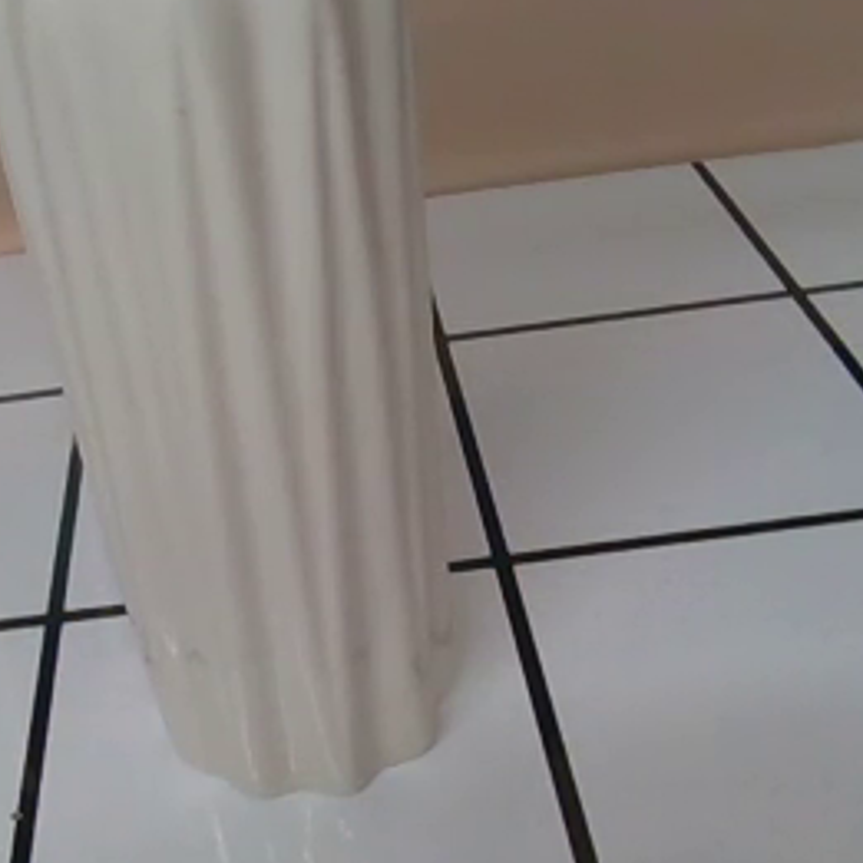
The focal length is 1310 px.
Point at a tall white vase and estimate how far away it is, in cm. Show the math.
Position in the image: (226, 292)
Endpoints: (48, 291), (426, 249)
Size in the image = √((426 − 48)² + (291 − 249)²) = 380 px
Actual size ≈ 5.5 cm
Depth = focal length × actual size / size in the image = 1310 × 5.5 / 380 = 19.0 cm
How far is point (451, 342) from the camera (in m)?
0.365
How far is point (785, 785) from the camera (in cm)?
23.0
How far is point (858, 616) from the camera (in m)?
0.260
